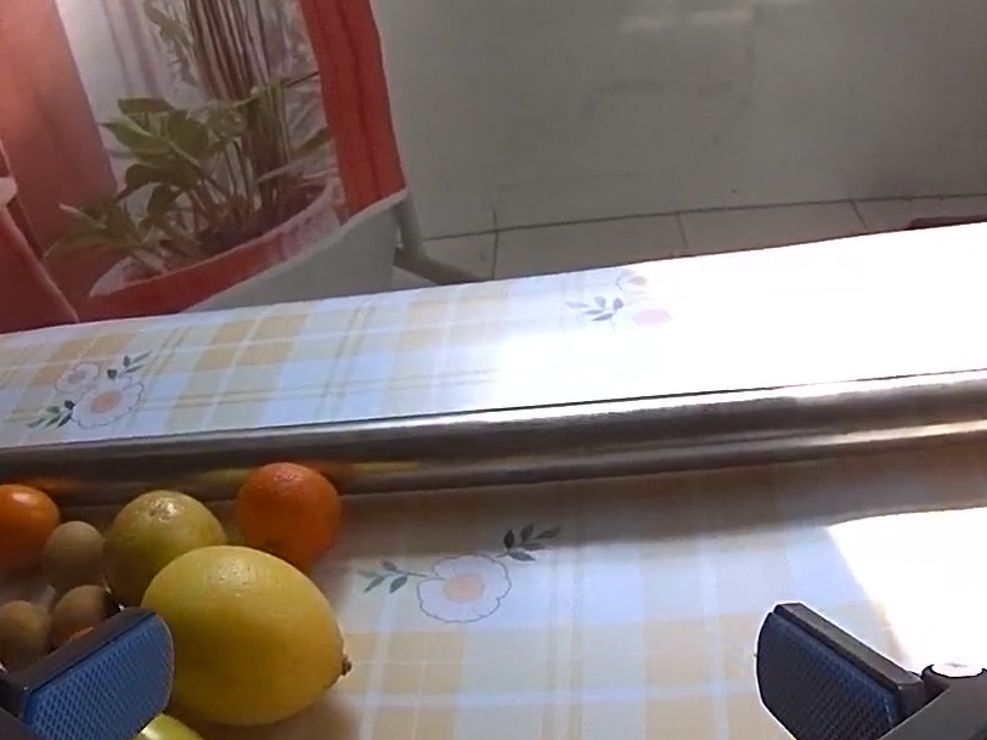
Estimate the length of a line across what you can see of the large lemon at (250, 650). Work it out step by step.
Actual size ≈ 5.4 cm
Edges: (222, 546), (271, 722)
Size in pixels = √((271 - 222)² + (722 - 546)²) = 183 px
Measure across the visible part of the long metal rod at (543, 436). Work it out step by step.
Actual size ≈ 2.6 cm
Edges: (541, 406), (547, 480)
Size in pixels = √((547 - 541)² + (480 - 406)²) = 74 px
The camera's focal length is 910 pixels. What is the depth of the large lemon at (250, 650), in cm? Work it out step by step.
Depth = focal length · actual size / size in pixels = 910 · 5.4 / 183 = 26.9 cm
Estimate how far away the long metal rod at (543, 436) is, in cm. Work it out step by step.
Depth = focal length · actual size / size in pixels = 910 · 2.6 / 74 = 32.0 cm
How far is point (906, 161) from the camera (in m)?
1.32
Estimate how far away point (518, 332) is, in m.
0.41
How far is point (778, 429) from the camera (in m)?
0.30
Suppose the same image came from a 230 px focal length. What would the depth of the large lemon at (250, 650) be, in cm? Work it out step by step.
Depth = focal length · actual size / size in pixels = 230 · 5.4 / 183 = 6.8 cm
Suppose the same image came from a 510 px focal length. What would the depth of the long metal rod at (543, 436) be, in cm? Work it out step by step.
Depth = focal length · actual size / size in pixels = 510 · 2.6 / 74 = 17.9 cm
